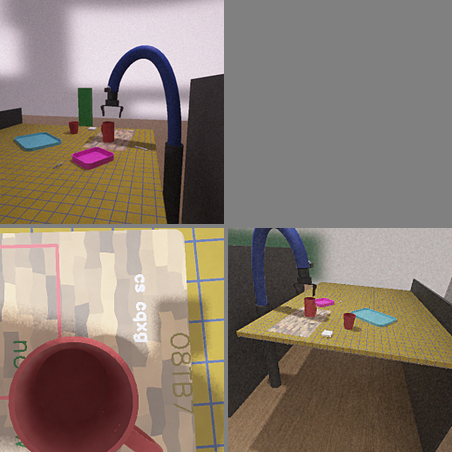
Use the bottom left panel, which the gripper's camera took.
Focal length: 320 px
Seen from the camera, the mug at 77,404 lies at a depth of 0.27m.
The camera sees pixel 2,287 at a depth of 0.27m.
The range from the camera to pixel 26,276 is 0.27m.
